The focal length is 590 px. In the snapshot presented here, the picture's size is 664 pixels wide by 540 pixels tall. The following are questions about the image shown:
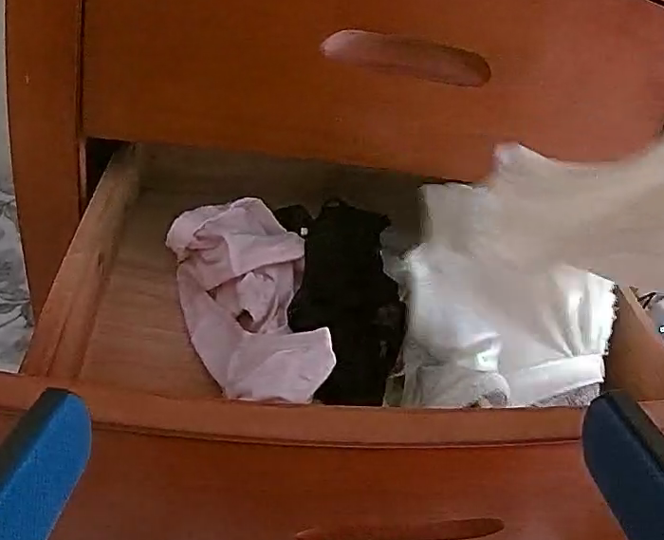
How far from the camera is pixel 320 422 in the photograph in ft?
0.655

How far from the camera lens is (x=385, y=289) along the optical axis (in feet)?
1.094

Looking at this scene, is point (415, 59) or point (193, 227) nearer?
point (415, 59)

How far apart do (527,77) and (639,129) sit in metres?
0.098

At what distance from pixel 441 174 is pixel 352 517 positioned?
214mm

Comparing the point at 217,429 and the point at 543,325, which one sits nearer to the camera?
the point at 217,429

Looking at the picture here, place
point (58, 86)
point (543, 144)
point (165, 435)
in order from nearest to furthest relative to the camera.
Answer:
point (165, 435) < point (58, 86) < point (543, 144)

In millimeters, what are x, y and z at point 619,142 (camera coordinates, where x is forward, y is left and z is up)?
(352, -195, 83)

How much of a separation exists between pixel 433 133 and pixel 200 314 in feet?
0.586

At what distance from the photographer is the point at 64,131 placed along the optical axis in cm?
31.1

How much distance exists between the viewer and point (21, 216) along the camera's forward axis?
1.119ft

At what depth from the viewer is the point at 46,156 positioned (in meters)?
0.318

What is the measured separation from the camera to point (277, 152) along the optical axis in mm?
336

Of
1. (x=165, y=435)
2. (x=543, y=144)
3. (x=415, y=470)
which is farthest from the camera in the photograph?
(x=543, y=144)

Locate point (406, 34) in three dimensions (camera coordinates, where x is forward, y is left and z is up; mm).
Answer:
(299, -41, 128)

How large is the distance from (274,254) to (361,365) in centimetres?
8.3

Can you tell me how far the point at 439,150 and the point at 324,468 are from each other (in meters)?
0.213

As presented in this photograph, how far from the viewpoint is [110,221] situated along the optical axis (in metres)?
0.359

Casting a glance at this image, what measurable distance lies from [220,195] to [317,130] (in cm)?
16.4

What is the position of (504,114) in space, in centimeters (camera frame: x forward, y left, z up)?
(33.4, -10.5, 9.3)

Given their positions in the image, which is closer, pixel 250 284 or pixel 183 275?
pixel 250 284

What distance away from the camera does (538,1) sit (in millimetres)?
291

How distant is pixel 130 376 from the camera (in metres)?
0.324
